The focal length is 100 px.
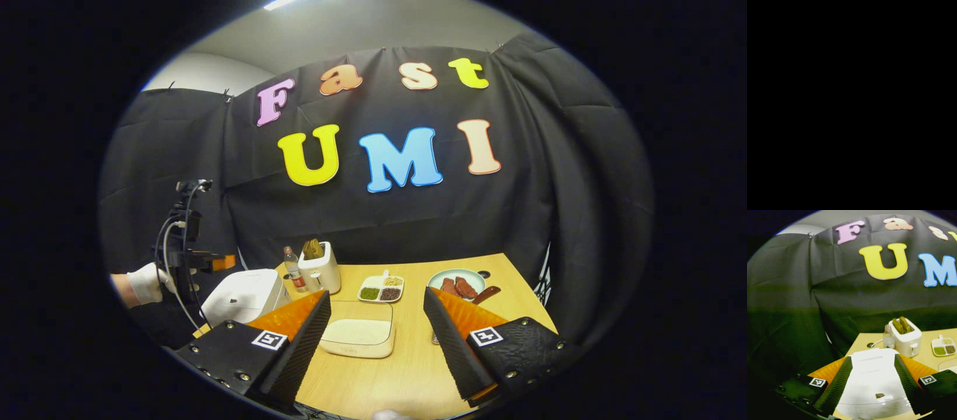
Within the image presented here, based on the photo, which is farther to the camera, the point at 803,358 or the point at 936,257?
the point at 803,358

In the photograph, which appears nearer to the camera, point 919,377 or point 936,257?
point 919,377

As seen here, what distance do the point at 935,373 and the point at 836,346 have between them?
0.883 metres

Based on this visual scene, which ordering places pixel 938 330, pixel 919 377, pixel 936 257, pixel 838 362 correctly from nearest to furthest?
pixel 919 377 < pixel 838 362 < pixel 936 257 < pixel 938 330

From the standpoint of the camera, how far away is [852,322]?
27.00 inches

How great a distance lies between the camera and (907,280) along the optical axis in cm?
44.6

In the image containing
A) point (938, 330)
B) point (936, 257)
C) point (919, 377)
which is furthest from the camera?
point (938, 330)

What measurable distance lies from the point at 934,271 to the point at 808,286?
90.5 cm

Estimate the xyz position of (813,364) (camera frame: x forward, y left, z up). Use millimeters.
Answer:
(663, 355, -461)

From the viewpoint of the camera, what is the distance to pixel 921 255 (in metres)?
0.338

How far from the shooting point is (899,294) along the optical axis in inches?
19.87

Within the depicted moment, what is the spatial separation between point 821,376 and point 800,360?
703mm

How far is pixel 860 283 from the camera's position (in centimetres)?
56.3

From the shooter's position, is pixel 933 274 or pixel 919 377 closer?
pixel 919 377

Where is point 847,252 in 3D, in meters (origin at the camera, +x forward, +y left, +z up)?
(0.509, 0.057, 0.468)

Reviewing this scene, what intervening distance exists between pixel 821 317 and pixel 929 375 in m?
0.783

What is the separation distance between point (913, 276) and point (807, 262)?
80.4 centimetres

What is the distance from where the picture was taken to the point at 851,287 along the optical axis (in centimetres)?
59.3

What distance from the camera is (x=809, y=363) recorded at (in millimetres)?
637

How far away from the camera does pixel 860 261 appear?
507 millimetres

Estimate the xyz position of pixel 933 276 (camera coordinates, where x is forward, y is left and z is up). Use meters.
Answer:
(0.370, -0.475, 0.278)

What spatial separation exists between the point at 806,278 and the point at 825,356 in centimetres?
77.8

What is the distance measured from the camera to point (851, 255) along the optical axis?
1.664 feet
